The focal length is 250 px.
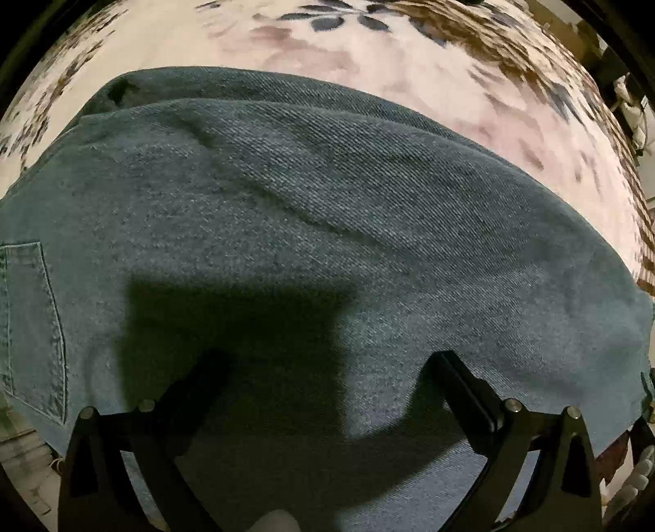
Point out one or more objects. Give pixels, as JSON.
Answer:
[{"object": "floral bed cover", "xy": [471, 82]}, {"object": "back pocket", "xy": [33, 323]}]

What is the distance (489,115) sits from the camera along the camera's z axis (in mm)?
117

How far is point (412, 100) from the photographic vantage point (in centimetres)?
11.1
